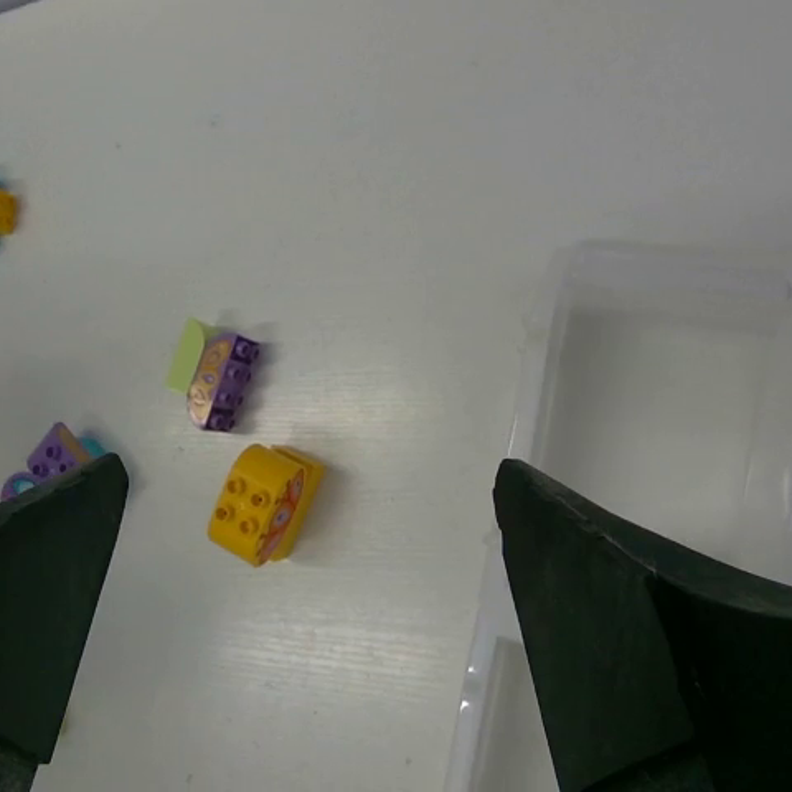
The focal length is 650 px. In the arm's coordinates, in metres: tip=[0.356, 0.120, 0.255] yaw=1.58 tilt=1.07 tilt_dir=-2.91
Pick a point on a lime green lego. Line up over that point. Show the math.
Lime green lego: pixel (193, 337)
Spot straight below the gripper: (479, 485)
Gap right in the image ~ -0.165 m
Gap up in the image ~ 0.090 m
Image right, in the arm's axes = (cos(yaw), sin(yaw)) = (cos(1.58), sin(1.58)) = (-0.009, 1.000)
Image up, in the arm's axes = (-sin(yaw), cos(yaw)) = (-1.000, -0.009)
Move = gap right * image right + gap up * image up = -0.165 * (-0.009, 1.000) + 0.090 * (-1.000, -0.009) = (-0.089, -0.166) m
Target = tip + move = (0.356, 0.120) + (-0.089, -0.166) = (0.267, -0.046) m
Distance to move = sqrt((-0.089)**2 + (-0.166)**2) = 0.188 m
Lined up already (within 0.02 m)? 0.188 >= 0.02, so no
